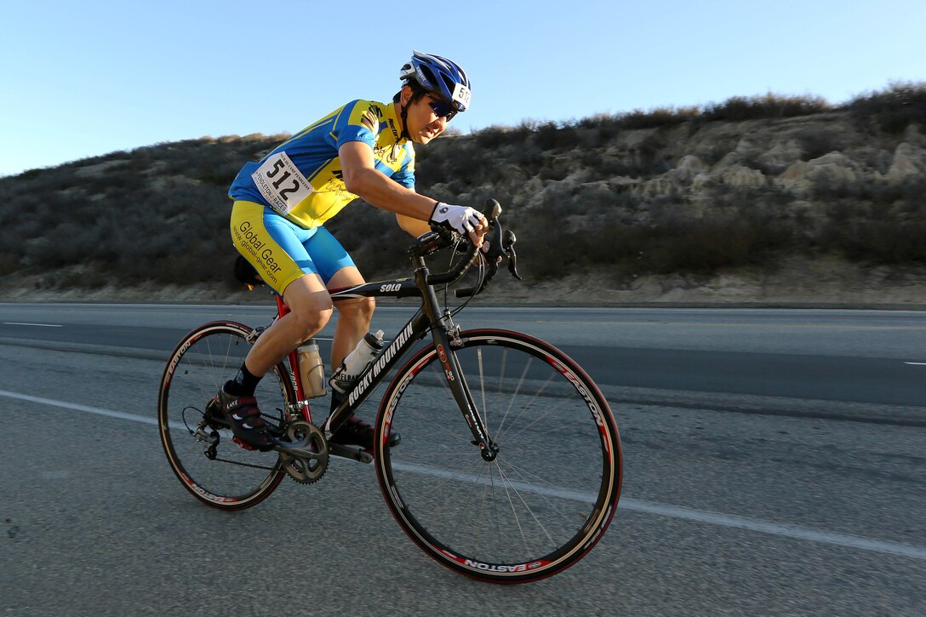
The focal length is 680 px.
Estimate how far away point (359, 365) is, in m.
3.11
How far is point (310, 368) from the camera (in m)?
3.41
